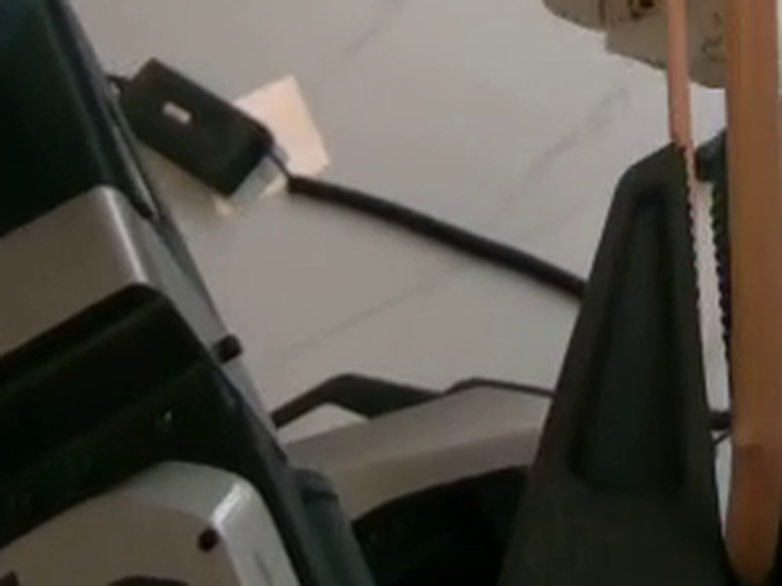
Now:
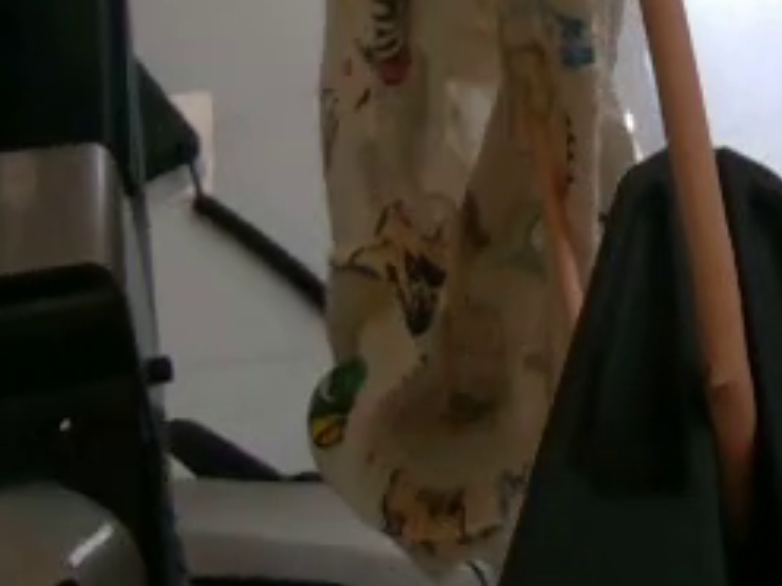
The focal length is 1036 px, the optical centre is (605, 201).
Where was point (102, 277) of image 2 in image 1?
[146, 292]
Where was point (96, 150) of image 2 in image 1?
[103, 191]
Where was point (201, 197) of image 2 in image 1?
[292, 181]
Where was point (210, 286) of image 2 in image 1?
[329, 253]
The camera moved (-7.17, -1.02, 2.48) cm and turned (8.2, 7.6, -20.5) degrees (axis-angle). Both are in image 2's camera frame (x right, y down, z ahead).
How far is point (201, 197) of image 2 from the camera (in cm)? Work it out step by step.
Same point in image 1: (292, 181)
Lens distortion: small
Corrected for the turn = (292, 181) rotated by (-8.2, -7.6, 20.5) degrees = (140, 190)
Shift in x = 140 − 201 = -61 px
Pixels from centre = 140 − 605 = -465 px
Depth = (focal length × move right − pixels from centre × move ahead) / shift = (1036 × (-7.17) − (-465) × 2.48) / (-61) = (-7428.12 − (-1153.2)) / (-61) = -6274.92 / (-61) = 102.9 cm
